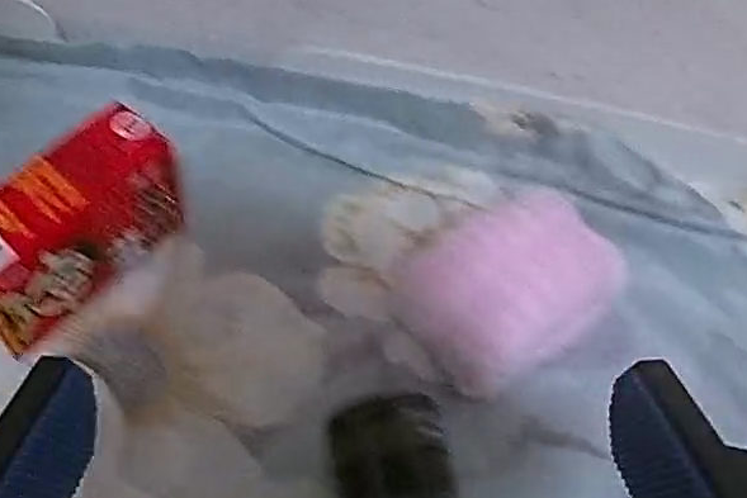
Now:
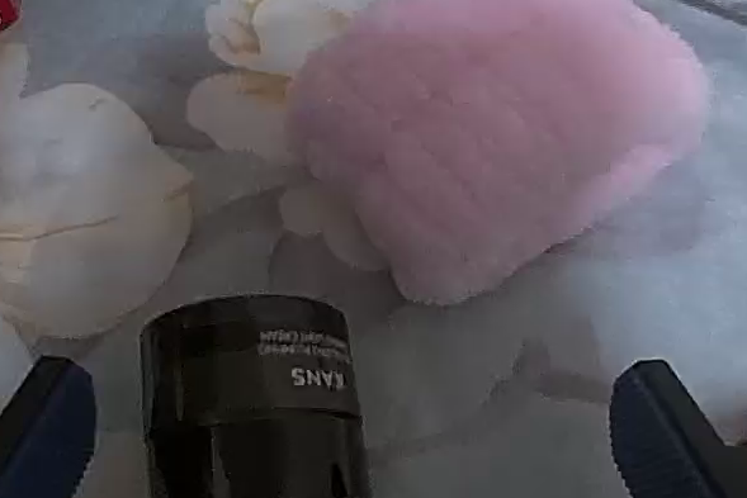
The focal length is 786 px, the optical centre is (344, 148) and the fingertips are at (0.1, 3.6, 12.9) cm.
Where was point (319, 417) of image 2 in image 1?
[431, 452]
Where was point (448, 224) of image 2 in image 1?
[487, 351]
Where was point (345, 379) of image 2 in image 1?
[441, 435]
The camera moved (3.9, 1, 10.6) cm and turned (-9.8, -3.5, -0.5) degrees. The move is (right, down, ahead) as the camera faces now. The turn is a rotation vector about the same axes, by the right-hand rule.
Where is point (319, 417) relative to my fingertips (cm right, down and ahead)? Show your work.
In image 1: (431, 452)
Lens distortion: large, but it has little effect on this depth
Corrected for the turn = (431, 452) rotated by (9.8, 3.5, 0.5) degrees = (473, 308)
Parallax in x = 473 - 319 = 154 px
Pixels from centre = 473 - 344 = 129 px
Depth = (focal length · move right - pixels from centre · move ahead) / parallax = (786 · 3.9 - 129 · 10.6) / 154 = (3065.4 - 1367.4) / 154 = 1698 / 154 = 11.0 cm
Right of the camera = (x - centre x) · depth / focal length = (319 - 344) · 11.0 / 786 = -0.3 cm
Down from the camera = (y - centre y) · depth / focal length = (417 - 148) · 11.0 / 786 = 3.8 cm
Offset = (right, down, depth) - fingertips = (-0.3, 3.8, 11.0) - (0.1, 3.6, 12.9) = (-0.4, 0.2, -1.9) cm
Between the fingers? yes
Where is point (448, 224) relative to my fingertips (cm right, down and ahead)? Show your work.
In image 1: (487, 351)
Lens distortion: small
Corrected for the turn = (487, 351) rotated by (9.8, 3.5, 0.5) degrees = (531, 215)
Parallax in x = 531 - 448 = 83 px
Pixels from centre = 531 - 344 = 187 px
Depth = (focal length · move right - pixels from centre · move ahead) / parallax = (786 · 3.9 - 187 · 10.6) / 83 = (3065.4 - 1982.2) / 83 = 1083.2 / 83 = 13.1 cm
Right of the camera = (x - centre x) · depth / focal length = (448 - 344) · 13.1 / 786 = 1.7 cm
Down from the camera = (y - centre y) · depth / focal length = (224 - 148) · 13.1 / 786 = 1.3 cm
Offset = (right, down, depth) - fingertips = (1.7, 1.3, 13.1) - (0.1, 3.6, 12.9) = (1.6, -2.3, 0.2) cm
Between the fingers? no
